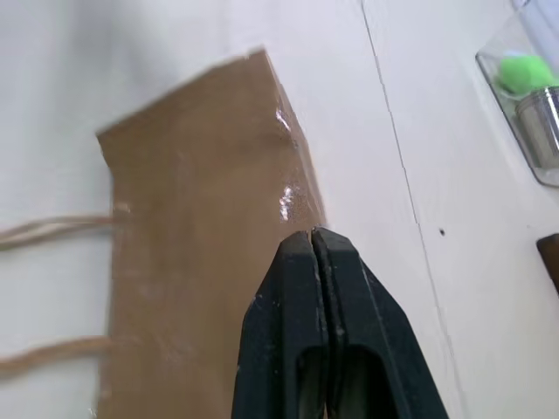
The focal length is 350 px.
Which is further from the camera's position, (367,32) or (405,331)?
(367,32)

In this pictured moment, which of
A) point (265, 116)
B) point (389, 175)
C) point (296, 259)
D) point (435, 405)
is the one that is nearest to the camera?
point (435, 405)

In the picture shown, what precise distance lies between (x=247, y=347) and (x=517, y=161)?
0.53 m

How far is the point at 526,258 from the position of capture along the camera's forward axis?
372 mm

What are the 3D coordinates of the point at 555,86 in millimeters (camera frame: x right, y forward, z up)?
(379, 459, 164)

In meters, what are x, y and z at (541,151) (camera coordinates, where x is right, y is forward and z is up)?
(0.344, 0.440, 0.073)

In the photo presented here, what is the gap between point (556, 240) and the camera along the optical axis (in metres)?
0.37

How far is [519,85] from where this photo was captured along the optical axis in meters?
0.48

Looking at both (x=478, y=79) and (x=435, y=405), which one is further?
(x=478, y=79)

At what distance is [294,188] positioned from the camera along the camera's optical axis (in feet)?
0.43

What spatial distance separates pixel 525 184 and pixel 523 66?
0.18 m

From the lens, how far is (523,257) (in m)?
0.37

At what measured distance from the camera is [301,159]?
0.14 meters

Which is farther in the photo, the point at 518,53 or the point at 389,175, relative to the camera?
the point at 518,53

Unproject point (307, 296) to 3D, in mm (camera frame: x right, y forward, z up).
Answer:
(6, 66, -17)

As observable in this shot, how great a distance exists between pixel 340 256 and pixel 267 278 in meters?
0.02

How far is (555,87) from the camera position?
0.46 m

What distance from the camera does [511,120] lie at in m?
0.47

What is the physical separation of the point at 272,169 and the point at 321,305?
0.08m

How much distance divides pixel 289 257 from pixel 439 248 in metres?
0.30

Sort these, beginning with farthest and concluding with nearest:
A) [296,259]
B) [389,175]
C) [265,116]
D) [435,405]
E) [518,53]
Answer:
[518,53] > [389,175] > [265,116] > [296,259] > [435,405]

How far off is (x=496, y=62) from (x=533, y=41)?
0.05 meters

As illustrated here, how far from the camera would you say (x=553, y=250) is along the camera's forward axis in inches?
14.59
